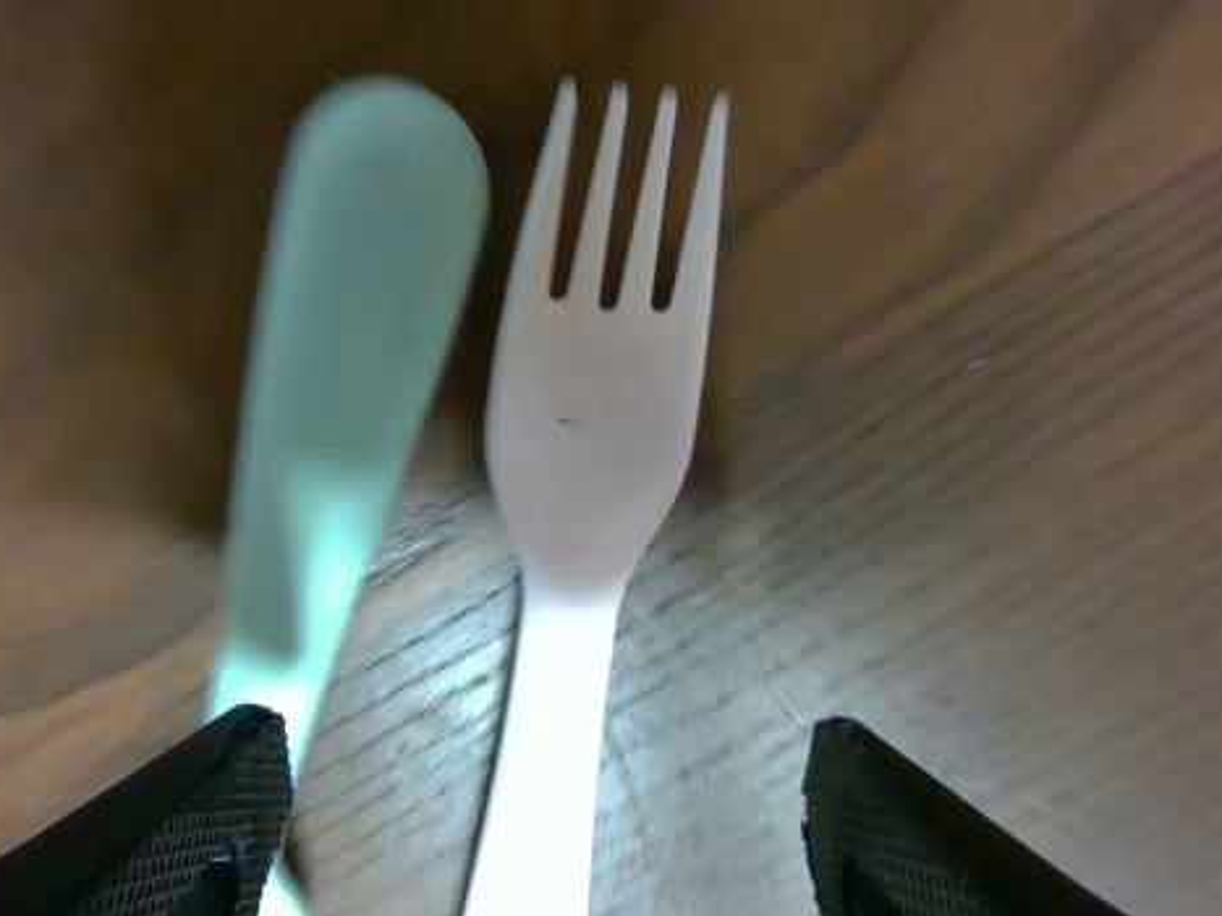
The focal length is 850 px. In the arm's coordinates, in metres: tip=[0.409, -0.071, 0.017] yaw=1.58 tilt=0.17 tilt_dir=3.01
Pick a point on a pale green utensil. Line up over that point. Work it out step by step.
Pale green utensil: at (328, 393)
Going straight down, the gripper lands at: (537, 667)
Offset right in the picture ≈ -0.028 m
Offset up in the picture ≈ 0.039 m
Picture right, in the arm's axes = (cos(yaw), sin(yaw)) = (cos(1.58), sin(1.58)) = (-0.009, 1.000)
Picture up, in the arm's axes = (-sin(yaw), cos(yaw)) = (-1.000, -0.009)
Move = offset right * picture right + offset up * picture up = -0.028 * (-0.009, 1.000) + 0.039 * (-1.000, -0.009) = (-0.039, -0.028) m
Target = tip + move = (0.409, -0.071) + (-0.039, -0.028) = (0.370, -0.099) m
Length of the move = sqrt((-0.039)^2 + (-0.028)^2) = 0.048 m
Lined up before moving (within 0.02 m)? 0.048 >= 0.02, so no
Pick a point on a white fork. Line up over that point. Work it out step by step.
White fork: at (590, 524)
Going straight down, the gripper lands at: (537, 667)
Offset right in the picture ≈ 0.006 m
Offset up in the picture ≈ 0.022 m
Picture right, in the arm's axes = (cos(yaw), sin(yaw)) = (cos(1.58), sin(1.58)) = (-0.009, 1.000)
Picture up, in the arm's axes = (-sin(yaw), cos(yaw)) = (-1.000, -0.009)
Move = offset right * picture right + offset up * picture up = 0.006 * (-0.009, 1.000) + 0.022 * (-1.000, -0.009) = (-0.022, 0.006) m
Target = tip + move = (0.409, -0.071) + (-0.022, 0.006) = (0.387, -0.065) m
Length of the move = sqrt((-0.022)^2 + 0.006^2) = 0.023 m
Lined up before moving (within 0.02 m)? 0.023 >= 0.02, so no
